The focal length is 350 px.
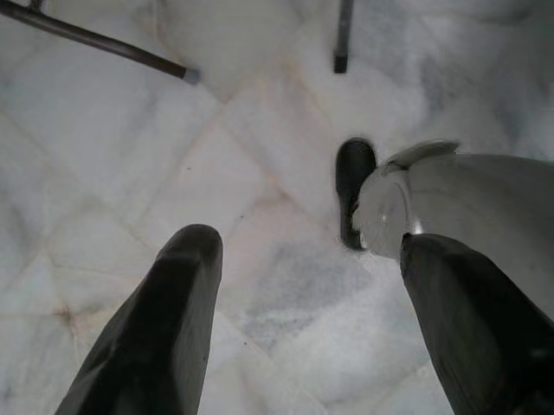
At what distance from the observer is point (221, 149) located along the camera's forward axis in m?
0.632

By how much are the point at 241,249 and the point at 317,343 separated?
226 millimetres

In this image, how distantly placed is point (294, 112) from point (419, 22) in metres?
0.257

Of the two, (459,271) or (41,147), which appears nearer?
(459,271)

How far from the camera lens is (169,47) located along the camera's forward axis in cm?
61.7

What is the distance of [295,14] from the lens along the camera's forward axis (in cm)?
59.8

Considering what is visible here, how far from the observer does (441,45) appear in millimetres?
593

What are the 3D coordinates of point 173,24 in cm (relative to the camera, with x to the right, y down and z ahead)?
(-18.8, -32.1, 61.3)

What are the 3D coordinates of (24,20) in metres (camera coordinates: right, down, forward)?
(-0.351, -0.258, 0.481)

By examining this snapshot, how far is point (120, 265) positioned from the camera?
668 millimetres

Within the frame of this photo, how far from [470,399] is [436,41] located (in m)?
0.656

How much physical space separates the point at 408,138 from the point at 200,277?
0.604 metres

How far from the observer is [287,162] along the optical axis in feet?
2.054

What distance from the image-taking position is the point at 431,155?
26.5 centimetres

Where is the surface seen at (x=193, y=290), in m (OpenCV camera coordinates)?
(-0.017, 0.016, 0.067)

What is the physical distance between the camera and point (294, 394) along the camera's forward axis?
0.668 m

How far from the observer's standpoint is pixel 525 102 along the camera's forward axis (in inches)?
23.55

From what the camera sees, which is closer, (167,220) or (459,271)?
(459,271)

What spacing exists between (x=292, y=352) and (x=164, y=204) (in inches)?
14.35

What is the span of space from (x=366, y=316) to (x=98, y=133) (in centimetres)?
59.4
